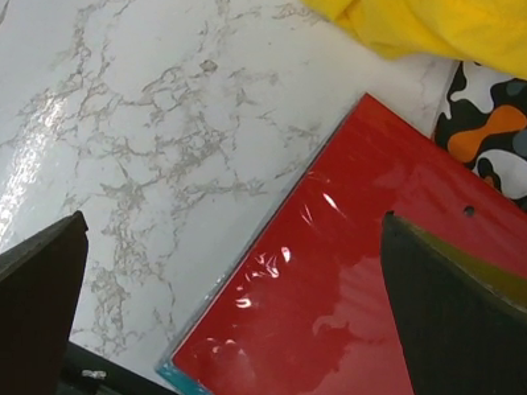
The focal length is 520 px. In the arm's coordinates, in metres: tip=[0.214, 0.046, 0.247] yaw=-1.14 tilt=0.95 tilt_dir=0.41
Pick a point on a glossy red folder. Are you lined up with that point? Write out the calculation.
Glossy red folder: at (296, 345)
Spot straight below the gripper: (223, 213)
Gap right in the image ≈ 0.051 m
Gap up in the image ≈ -0.091 m
Image right, in the arm's axes = (cos(yaw), sin(yaw)) = (cos(-1.14), sin(-1.14)) = (0.418, -0.909)
Image up, in the arm's axes = (-sin(yaw), cos(yaw)) = (0.909, 0.418)
Move = gap right * image right + gap up * image up = 0.051 * (0.418, -0.909) + (-0.091) * (0.909, 0.418) = (-0.061, -0.084) m
New position = tip + move = (0.214, 0.046) + (-0.061, -0.084) = (0.153, -0.038) m
Distance to move = sqrt((-0.061)^2 + (-0.084)^2) = 0.104 m
Lined up (within 0.02 m)? 0.104 >= 0.02, so no
